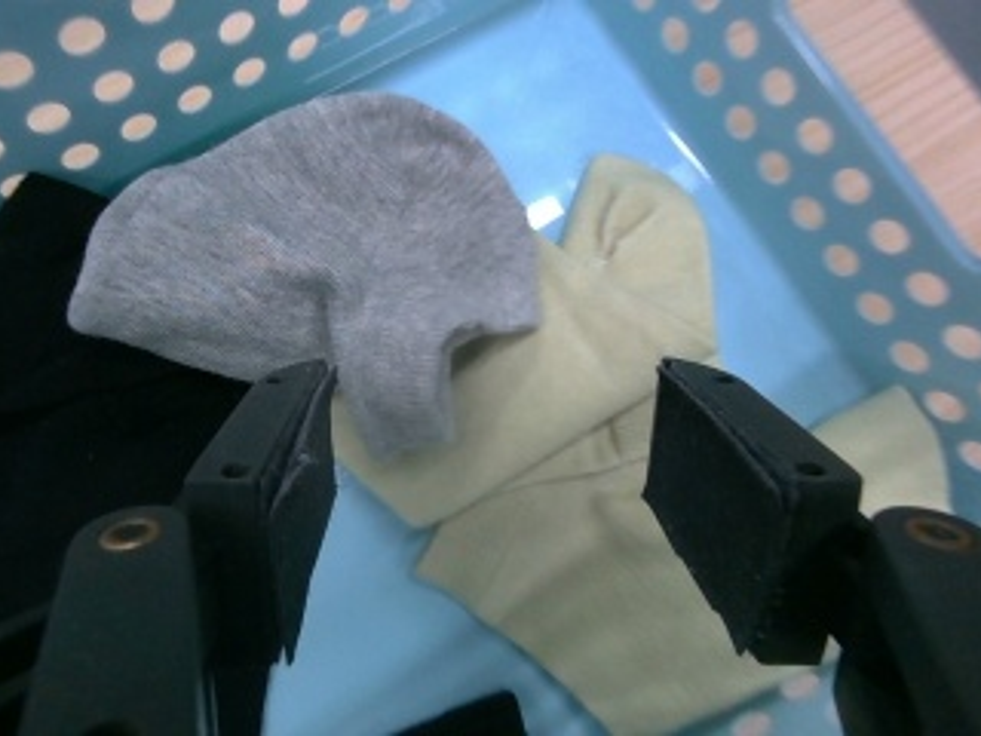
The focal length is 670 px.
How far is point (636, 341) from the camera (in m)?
0.16
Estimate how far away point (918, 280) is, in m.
0.16
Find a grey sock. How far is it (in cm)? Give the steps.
Pixel: (326, 240)
Opposite edges: (147, 173), (520, 330)
Span in pixels = √((520 − 147)² + (330 − 173)²) = 405 px
True span ≈ 9.1 cm
Distance from the camera = focal length × true span ÷ span in pixels = 670 × 9.1 ÷ 405 = 15.1 cm
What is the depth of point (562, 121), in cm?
19.5
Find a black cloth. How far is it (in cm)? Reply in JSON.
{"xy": [29, 427], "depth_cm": 14.8}
